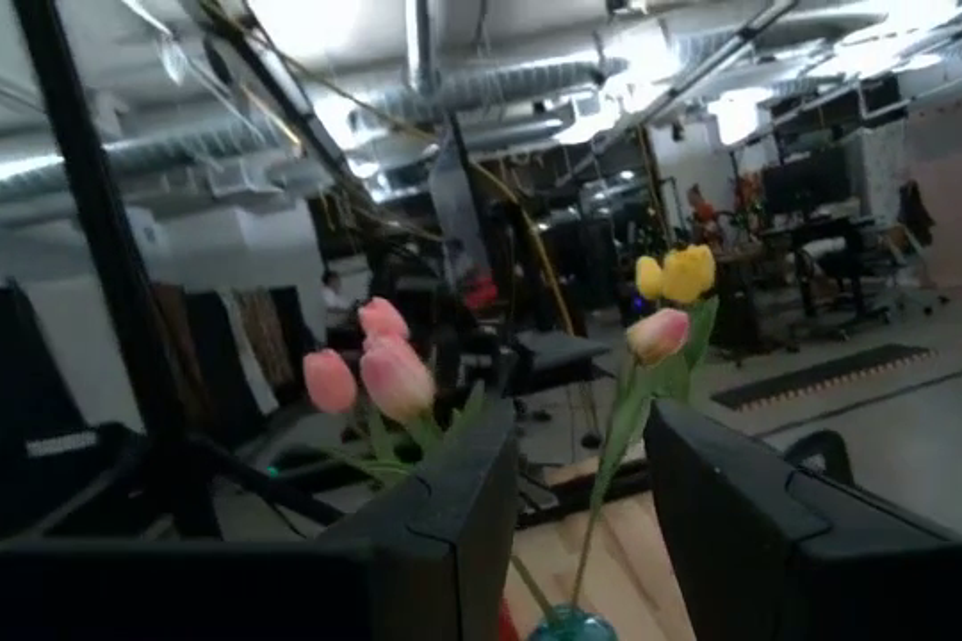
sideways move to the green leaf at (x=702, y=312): right by 14 cm
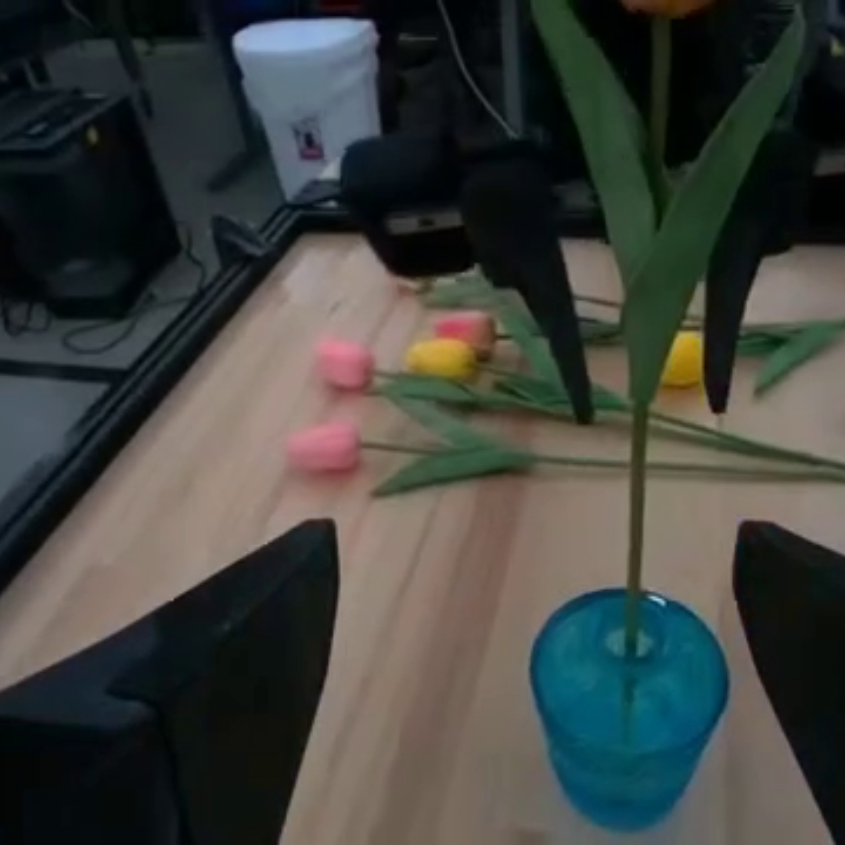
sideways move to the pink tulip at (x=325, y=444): left by 11 cm
